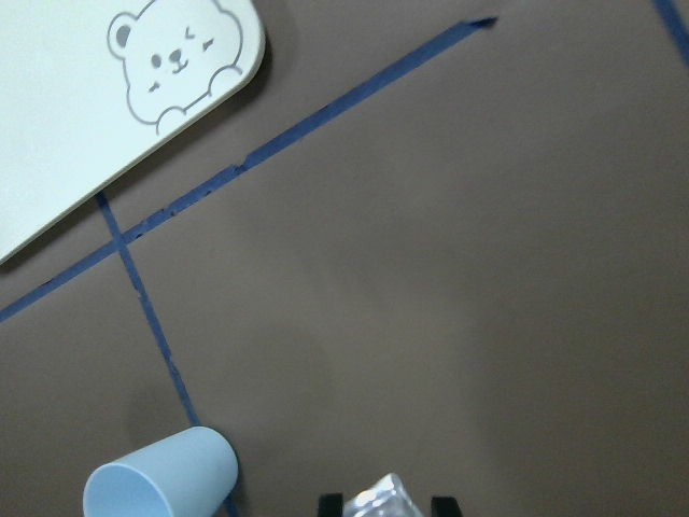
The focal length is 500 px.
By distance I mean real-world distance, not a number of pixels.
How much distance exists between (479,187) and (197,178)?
0.655ft

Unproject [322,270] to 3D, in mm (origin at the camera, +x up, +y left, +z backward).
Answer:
(-9, 16, -332)

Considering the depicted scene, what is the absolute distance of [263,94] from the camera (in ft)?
1.10

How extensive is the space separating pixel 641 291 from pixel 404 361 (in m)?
0.14

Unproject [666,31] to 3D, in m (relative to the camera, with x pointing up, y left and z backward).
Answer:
(0.113, -0.161, -0.248)

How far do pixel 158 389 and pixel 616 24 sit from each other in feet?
1.29

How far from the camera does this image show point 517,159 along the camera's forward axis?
0.920 feet

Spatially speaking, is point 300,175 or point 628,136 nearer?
point 628,136

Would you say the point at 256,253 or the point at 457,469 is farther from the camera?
the point at 256,253

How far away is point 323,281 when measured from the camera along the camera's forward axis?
13.11 inches

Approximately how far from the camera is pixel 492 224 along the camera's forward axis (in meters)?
0.29

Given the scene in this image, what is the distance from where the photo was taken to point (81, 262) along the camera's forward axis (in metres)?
0.41

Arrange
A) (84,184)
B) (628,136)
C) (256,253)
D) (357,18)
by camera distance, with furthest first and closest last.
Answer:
(84,184)
(256,253)
(357,18)
(628,136)

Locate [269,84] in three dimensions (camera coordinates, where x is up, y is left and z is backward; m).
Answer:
(0.115, 0.051, -0.332)

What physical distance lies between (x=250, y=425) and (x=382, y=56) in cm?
27.1

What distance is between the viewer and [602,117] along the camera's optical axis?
26.3 cm

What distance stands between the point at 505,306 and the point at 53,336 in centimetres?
38.0

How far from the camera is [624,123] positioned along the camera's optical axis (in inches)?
10.20

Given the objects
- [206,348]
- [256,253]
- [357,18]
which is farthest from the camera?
[206,348]

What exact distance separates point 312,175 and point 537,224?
143mm

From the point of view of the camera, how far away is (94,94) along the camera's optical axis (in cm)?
38.9

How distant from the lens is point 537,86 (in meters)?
0.27

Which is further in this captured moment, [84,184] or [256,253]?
[84,184]
